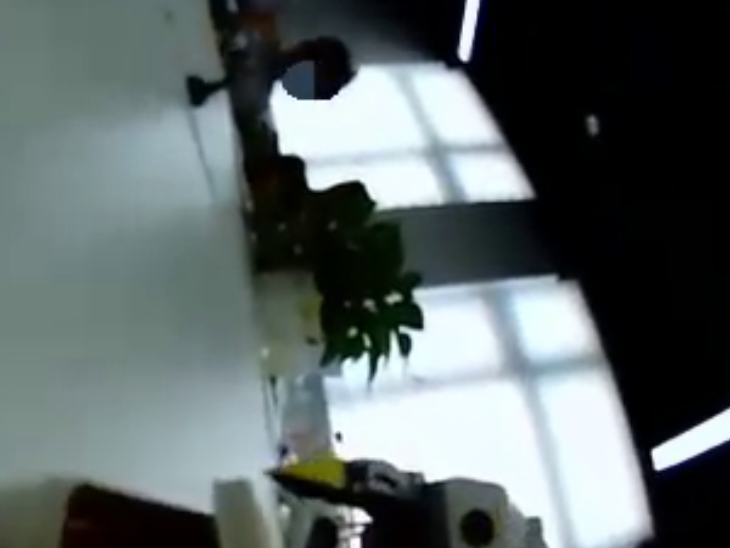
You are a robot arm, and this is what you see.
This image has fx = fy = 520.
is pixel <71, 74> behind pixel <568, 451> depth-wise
No.

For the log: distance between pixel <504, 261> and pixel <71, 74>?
10.6 ft.

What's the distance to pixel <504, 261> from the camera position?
10.6 ft.

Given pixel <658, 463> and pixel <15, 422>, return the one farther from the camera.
Pixel <658, 463>.

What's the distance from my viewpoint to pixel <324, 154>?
11.9 ft.

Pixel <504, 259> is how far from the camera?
10.6 ft.

